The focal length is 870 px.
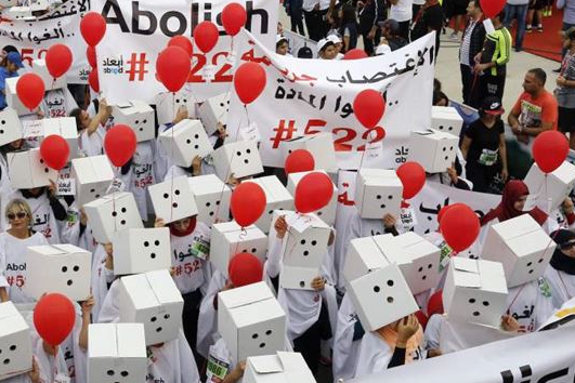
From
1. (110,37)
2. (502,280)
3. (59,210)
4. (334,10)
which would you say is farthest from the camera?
(334,10)

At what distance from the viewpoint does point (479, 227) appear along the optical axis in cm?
631

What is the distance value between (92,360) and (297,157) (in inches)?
124

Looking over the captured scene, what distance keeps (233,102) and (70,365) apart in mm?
3184

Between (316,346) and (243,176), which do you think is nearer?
(316,346)

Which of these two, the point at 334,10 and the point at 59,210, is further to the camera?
the point at 334,10

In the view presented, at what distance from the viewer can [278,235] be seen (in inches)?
243

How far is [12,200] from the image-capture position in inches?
261

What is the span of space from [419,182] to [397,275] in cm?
193

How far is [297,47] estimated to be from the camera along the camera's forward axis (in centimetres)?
1310

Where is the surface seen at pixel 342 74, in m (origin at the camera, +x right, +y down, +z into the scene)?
(0.52, -1.11, 8.30)

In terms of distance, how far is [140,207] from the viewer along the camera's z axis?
8.99 meters

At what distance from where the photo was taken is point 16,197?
279 inches

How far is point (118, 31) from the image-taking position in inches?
372

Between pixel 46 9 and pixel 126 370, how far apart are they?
10156 mm

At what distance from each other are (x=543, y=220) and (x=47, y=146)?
12.9 ft

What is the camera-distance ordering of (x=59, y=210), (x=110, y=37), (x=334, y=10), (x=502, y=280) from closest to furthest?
(x=502, y=280), (x=59, y=210), (x=110, y=37), (x=334, y=10)

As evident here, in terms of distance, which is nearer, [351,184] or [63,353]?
[63,353]

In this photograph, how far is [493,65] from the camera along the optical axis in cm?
1102

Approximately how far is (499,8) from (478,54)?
2.25 feet

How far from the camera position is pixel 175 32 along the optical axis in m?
9.66

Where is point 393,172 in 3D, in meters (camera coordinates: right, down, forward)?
(0.84, -0.15, 6.92)

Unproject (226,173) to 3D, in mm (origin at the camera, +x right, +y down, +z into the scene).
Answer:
(-523, -153, 7473)
